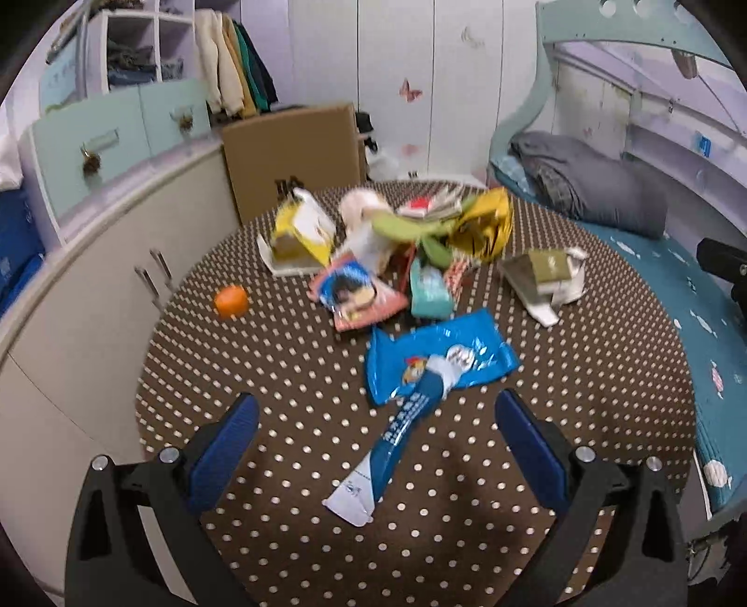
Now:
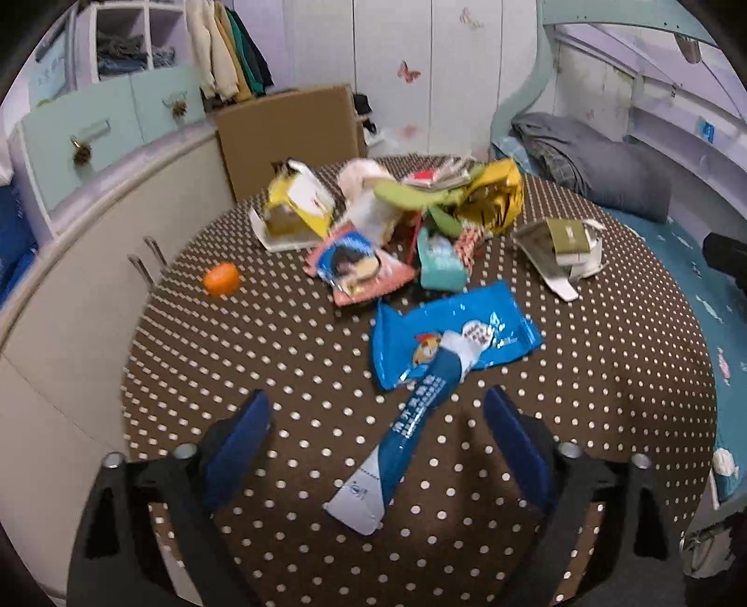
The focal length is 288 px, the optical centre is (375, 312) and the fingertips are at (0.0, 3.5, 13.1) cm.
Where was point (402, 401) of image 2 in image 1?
[392, 415]
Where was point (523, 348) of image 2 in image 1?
[501, 370]
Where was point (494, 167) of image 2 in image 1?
[485, 197]
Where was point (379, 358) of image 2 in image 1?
[373, 377]
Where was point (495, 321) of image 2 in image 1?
[477, 345]
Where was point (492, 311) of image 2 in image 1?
[475, 337]
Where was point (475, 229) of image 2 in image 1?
[465, 259]
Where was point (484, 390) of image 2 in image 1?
[464, 406]
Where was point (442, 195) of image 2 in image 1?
[435, 226]
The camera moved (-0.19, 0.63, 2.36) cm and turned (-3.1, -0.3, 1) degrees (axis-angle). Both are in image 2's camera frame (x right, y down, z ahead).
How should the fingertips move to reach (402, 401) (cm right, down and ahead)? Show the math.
Match in image 1: (392, 415)
Lens distortion: small
Corrected for the turn = (392, 415) rotated by (3.1, 0.3, -1) degrees = (395, 397)
Disparity in x = 395 − 402 = -7 px, too small to triangulate
Depth ≈ 14.0 cm
Right of the camera ≈ 1.4 cm
Down from the camera ≈ 4.5 cm
Offset = (right, down, depth) − fingertips = (1.4, 4.5, 14.0) − (0.0, 3.5, 13.1) = (1.4, 1.0, 0.9) cm
Is that point where the fingertips would close? maybe
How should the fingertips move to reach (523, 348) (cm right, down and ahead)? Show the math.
Match in image 1: (501, 370)
Lens distortion: too large to triangulate
Depth ≈ 15.1 cm
Right of the camera ≈ 8.6 cm
Down from the camera ≈ 2.1 cm
Offset = (right, down, depth) − fingertips = (8.6, 2.1, 15.1) − (0.0, 3.5, 13.1) = (8.6, -1.4, 2.0) cm
Is that point where the fingertips would close? no
